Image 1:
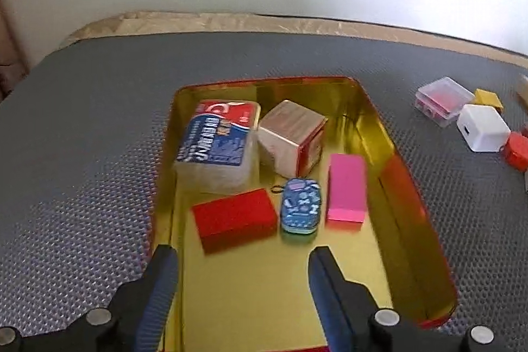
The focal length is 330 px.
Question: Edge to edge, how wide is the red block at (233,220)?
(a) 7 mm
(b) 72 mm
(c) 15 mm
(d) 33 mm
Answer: (d)

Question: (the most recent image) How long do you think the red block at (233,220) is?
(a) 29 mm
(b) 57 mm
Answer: (b)

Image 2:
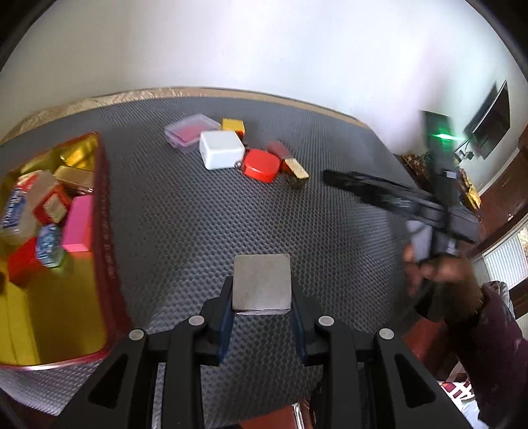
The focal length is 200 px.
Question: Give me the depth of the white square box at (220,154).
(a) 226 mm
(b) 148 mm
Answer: (a)

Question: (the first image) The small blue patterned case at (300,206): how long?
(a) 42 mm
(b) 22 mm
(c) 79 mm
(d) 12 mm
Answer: (a)

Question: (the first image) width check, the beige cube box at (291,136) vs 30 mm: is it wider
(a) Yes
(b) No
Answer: (a)

